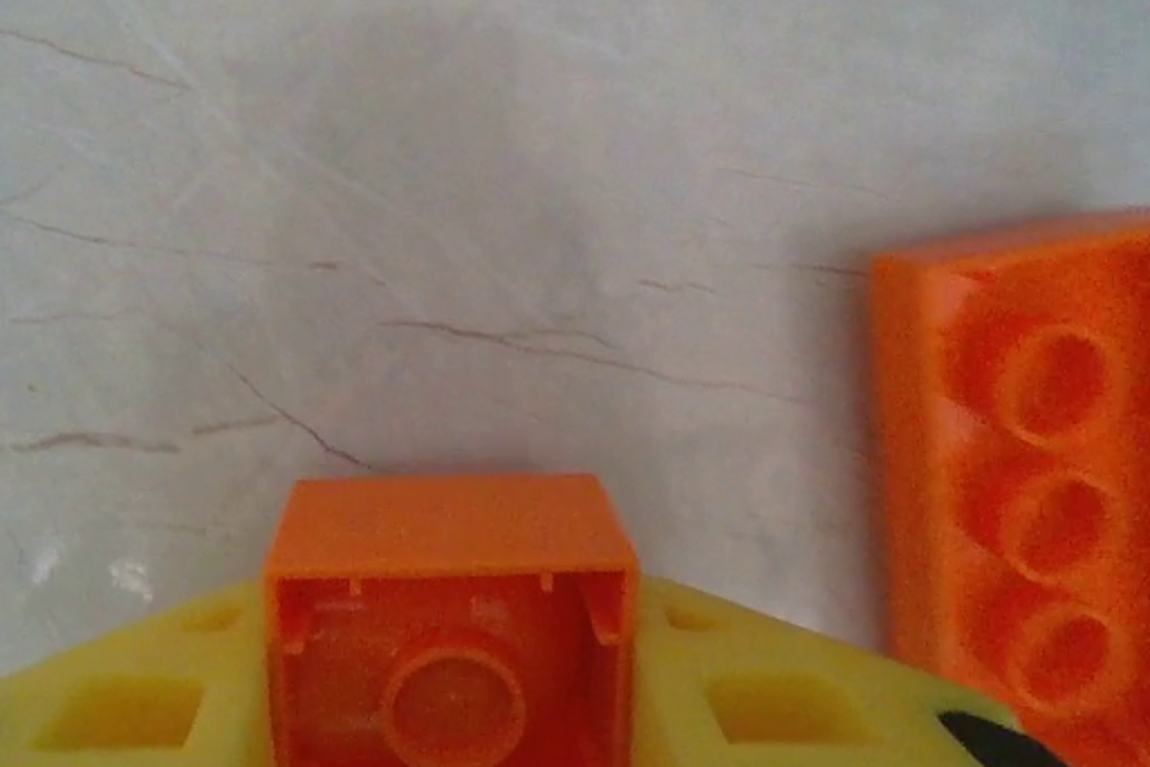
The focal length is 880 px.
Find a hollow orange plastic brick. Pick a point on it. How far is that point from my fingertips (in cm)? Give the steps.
Where the fingertips would meet: at (452, 625), depth ~ 9.3 cm
Hollow orange plastic brick: at (453, 613), depth ~ 8.0 cm
Forward = object depth - fingertip depth = 8.0 - 9.3 = -1.3 cm
Right of the fingertips ~ 0.0 cm
Down from the fingertips ~ -0.6 cm
Total distance = sqrt(forward**2 + right**2 + down**2) = sqrt((-1.3)**2 + 0.0**2 + (-0.6)**2) = 1.4 cm
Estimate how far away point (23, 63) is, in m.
0.087
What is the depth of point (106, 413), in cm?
9.5
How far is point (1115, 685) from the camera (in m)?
0.100
